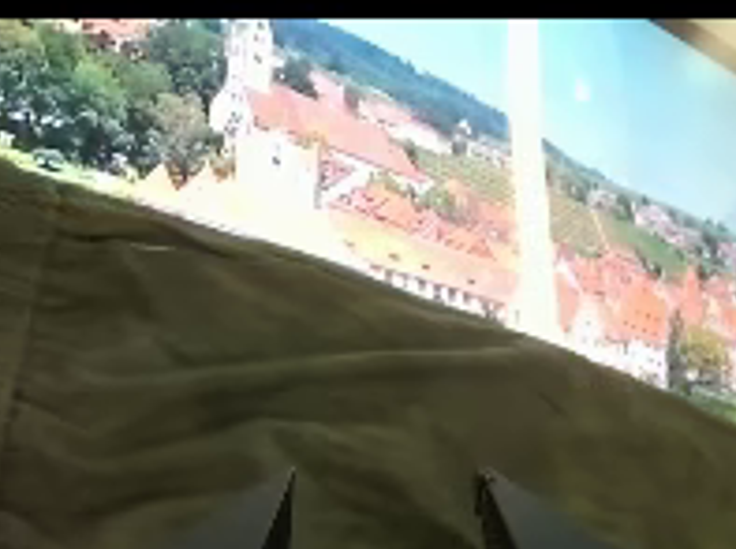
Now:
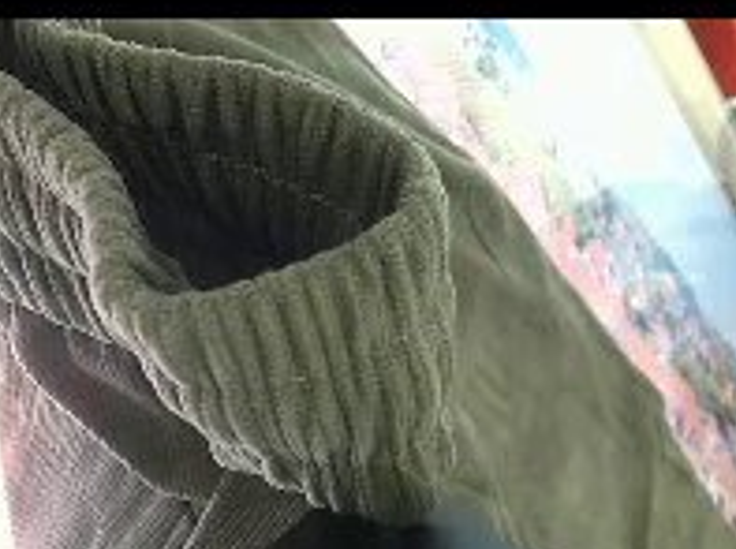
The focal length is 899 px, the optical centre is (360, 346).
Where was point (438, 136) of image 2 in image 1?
[520, 340]
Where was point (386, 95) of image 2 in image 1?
[465, 330]
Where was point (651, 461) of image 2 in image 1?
out of view
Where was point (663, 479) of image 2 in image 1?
out of view
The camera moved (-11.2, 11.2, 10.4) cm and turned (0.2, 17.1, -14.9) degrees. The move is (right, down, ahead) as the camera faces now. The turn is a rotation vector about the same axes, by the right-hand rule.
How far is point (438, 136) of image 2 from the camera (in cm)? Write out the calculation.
In image 1: (520, 340)
Lens distortion: small
With the camera's turn undone = (520, 340) rotated by (-0.2, -17.1, 14.9) degrees = (248, 349)
Shift in y = 349 − 136 = 213 px
Pixels from centre = 349 − 346 = 3 px
Depth = (focal length × move down − pixels from centre × move ahead) ÷ shift = (899 × 11.2 − 3 × 10.4) ÷ 213 = (10068.8 − 31.2) ÷ 213 = 10037.6 ÷ 213 = 47.1 cm
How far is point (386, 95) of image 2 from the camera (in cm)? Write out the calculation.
In image 1: (465, 330)
Lens distortion: small
With the camera's turn undone = (465, 330) rotated by (-0.2, -17.1, 14.9) degrees = (198, 326)
Shift in y = 326 − 95 = 231 px
Pixels from centre = 326 − 346 = -20 px
Depth = (focal length × move down − pixels from centre × move ahead) ÷ shift = (899 × 11.2 − (-20) × 10.4) ÷ 231 = (10068.8 − (-208)) ÷ 231 = 10276.8 ÷ 231 = 44.5 cm
